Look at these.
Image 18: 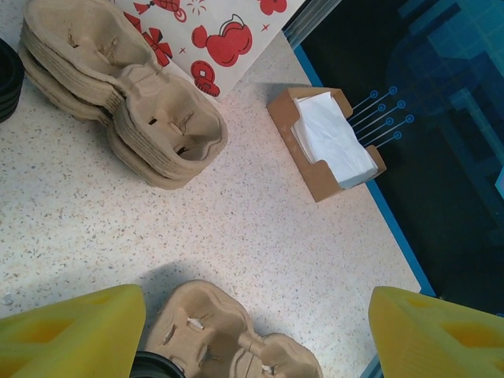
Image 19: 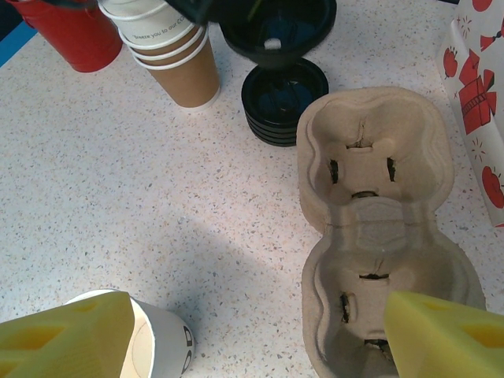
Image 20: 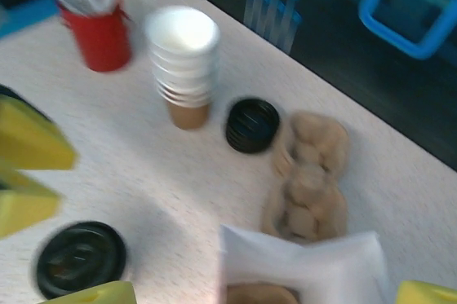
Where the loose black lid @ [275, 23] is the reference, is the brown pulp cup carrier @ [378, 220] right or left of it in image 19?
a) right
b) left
a) right
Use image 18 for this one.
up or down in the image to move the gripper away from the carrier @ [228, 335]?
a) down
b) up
b) up
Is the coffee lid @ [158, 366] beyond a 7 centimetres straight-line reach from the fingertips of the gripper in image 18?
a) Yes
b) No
a) Yes
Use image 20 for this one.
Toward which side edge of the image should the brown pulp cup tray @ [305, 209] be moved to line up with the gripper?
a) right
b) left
b) left
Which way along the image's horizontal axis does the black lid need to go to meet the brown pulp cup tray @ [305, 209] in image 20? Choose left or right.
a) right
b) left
a) right
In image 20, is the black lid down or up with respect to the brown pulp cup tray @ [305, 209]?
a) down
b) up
a) down
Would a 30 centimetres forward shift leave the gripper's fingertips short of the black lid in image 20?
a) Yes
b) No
b) No
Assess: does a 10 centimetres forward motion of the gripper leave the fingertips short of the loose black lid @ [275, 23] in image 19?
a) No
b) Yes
b) Yes
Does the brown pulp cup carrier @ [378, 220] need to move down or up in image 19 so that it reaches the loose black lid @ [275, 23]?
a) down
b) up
b) up
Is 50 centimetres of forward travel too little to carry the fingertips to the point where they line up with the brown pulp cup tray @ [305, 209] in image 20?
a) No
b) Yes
a) No
